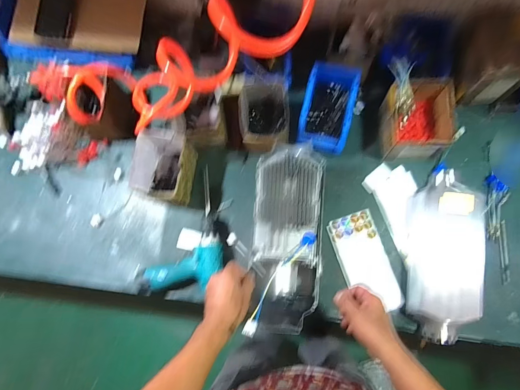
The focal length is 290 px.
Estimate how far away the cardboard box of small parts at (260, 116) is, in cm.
70.4
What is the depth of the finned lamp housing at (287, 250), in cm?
57.7
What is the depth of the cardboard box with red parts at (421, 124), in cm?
68.8
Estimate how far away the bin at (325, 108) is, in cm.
70.7
